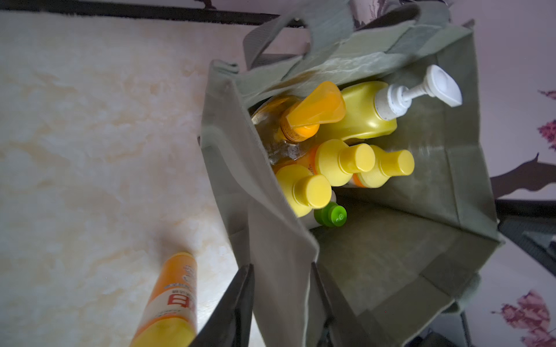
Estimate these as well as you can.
Prompt: How far does the green cap lie from the point of view of this shot?
Response: around 230 mm

Prompt: left or right to line up w/ the green cap?
Response: right

Prompt: Quick check: fingertips to the yellow pump bottle seen at [396, 163], along the approach axis, how far?
Response: around 135 mm

Prompt: The yellow pump bottle seen at [396, 163], left of the hand or right of it?
Response: right

